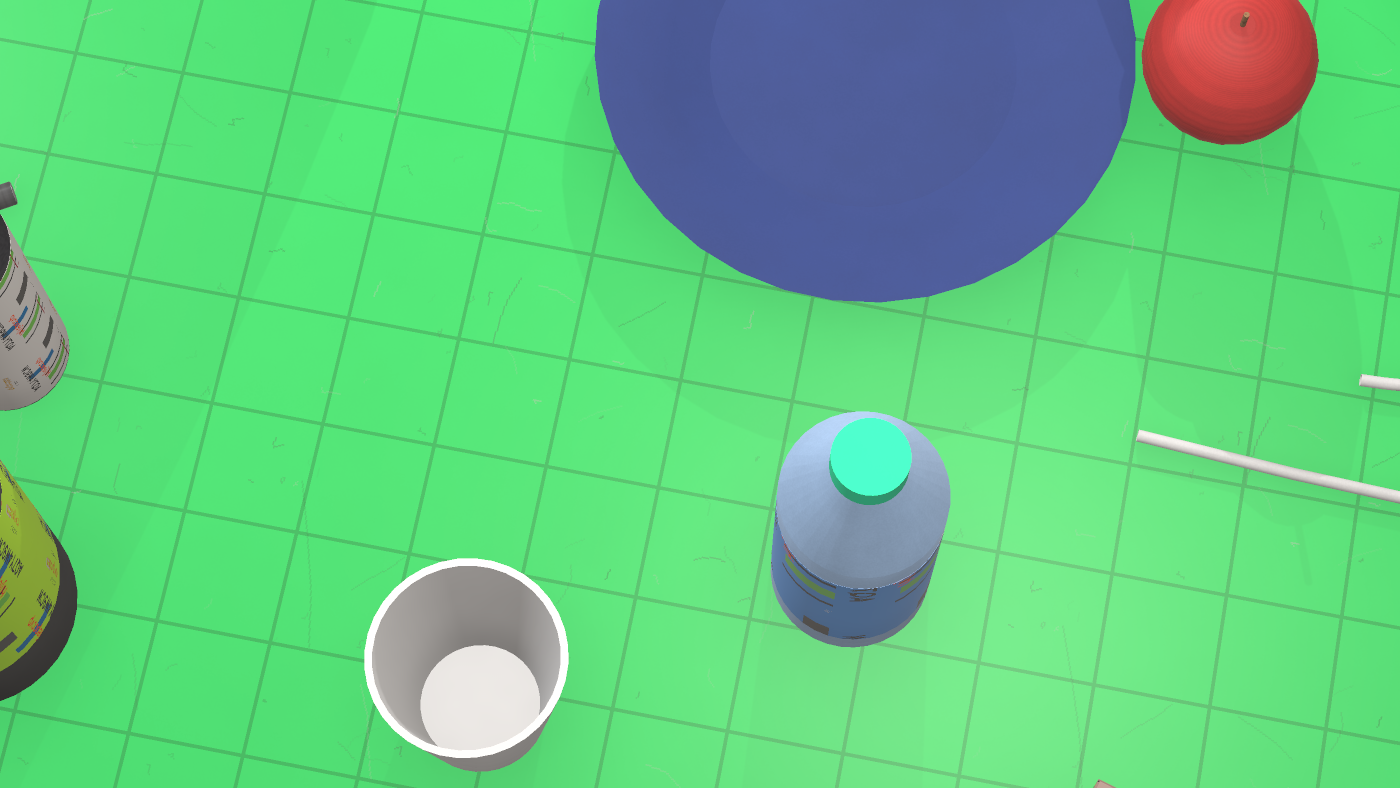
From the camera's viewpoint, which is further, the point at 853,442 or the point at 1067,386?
the point at 1067,386

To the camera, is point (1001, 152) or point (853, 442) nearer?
point (853, 442)

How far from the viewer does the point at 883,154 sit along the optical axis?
1411 millimetres

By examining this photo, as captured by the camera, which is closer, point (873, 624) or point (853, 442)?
point (853, 442)

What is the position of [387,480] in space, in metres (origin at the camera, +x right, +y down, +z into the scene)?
(-0.132, 0.036, 1.371)

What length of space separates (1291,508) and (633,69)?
0.338 m

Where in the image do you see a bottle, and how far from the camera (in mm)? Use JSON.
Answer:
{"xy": [858, 527], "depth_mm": 1220}

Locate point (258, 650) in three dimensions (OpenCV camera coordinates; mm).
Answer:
(-183, 106, 1349)

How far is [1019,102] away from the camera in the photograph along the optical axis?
55.79 inches

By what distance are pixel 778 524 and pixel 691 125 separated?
0.741 feet

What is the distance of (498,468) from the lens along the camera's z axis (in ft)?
4.502

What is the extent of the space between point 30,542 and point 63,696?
108 millimetres

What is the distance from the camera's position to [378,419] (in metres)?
1.379

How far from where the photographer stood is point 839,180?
1407 mm

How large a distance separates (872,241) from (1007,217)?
59 mm

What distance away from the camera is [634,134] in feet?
4.583

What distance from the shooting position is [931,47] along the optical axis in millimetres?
1426

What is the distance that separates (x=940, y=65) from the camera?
1.423 m
